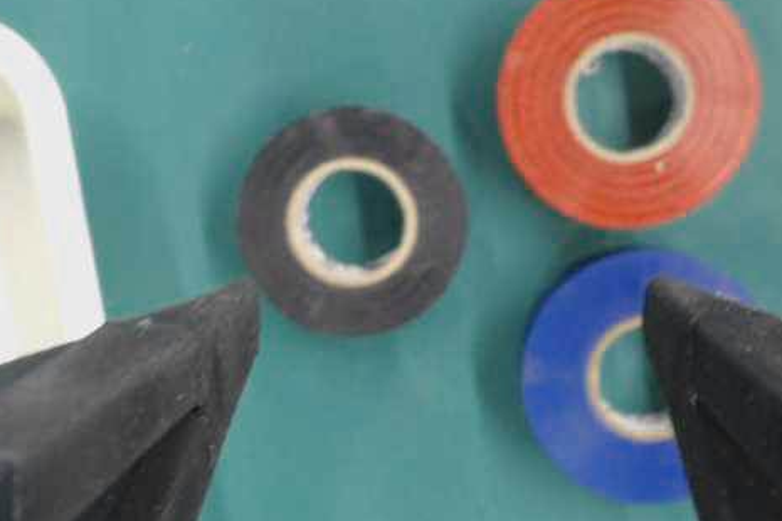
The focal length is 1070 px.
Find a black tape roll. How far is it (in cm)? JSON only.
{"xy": [333, 296], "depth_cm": 31.7}
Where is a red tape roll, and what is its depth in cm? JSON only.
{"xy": [639, 9], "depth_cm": 30.7}
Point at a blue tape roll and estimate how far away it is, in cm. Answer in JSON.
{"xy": [624, 456], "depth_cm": 31.9}
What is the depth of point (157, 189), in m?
0.33
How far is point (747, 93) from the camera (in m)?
0.31
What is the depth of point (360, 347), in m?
0.34
